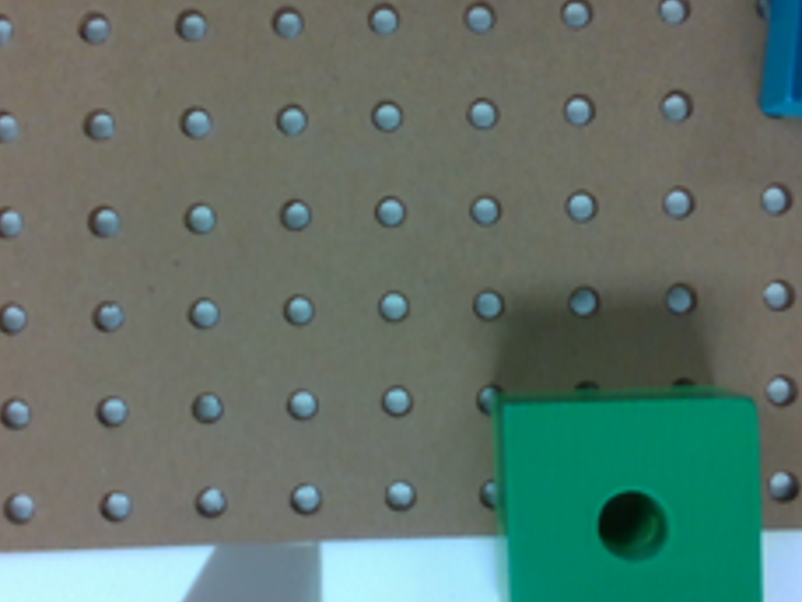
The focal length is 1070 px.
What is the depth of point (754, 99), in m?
0.276
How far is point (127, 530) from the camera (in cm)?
27.8
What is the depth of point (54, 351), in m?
0.277
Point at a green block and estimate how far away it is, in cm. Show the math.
Pixel: (628, 491)
Opposite edges: (506, 525), (758, 516)
Size in the image = √((758 − 506)² + (525 − 516)²) = 252 px
True size ≈ 5.7 cm
Distance from the camera = focal length × true size ÷ size in the image = 1070 × 5.7 ÷ 252 = 24.2 cm
